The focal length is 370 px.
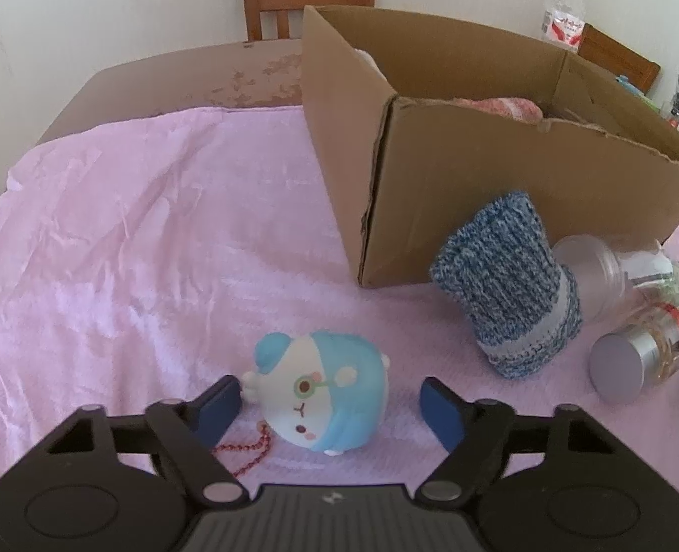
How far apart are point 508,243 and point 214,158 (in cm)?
21.8

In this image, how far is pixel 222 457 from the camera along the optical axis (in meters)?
0.132

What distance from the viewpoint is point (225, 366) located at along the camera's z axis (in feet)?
0.517

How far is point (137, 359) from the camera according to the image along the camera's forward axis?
154 millimetres

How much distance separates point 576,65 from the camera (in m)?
0.287

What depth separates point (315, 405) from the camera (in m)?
0.113

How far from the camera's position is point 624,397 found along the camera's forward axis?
0.465 ft

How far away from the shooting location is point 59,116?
13.45 inches

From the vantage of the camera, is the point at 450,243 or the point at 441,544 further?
the point at 450,243

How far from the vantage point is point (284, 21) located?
0.849m

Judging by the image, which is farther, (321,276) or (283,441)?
(321,276)

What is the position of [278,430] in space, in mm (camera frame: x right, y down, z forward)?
(-21, 53, 120)

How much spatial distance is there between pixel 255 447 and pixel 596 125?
401 mm

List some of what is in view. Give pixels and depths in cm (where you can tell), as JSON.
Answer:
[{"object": "blue-and-white plush toy", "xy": [318, 391], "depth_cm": 11.4}, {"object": "pink cloth", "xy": [136, 239], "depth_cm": 19.8}, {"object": "cardboard box", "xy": [485, 158], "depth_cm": 13.4}, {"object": "red bead chain", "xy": [246, 452]}]

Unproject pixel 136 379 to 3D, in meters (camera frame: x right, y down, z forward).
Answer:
(-0.093, 0.047, 0.148)

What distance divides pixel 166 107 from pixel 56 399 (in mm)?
313

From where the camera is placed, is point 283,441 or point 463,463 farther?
point 283,441

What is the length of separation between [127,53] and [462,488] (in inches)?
47.41
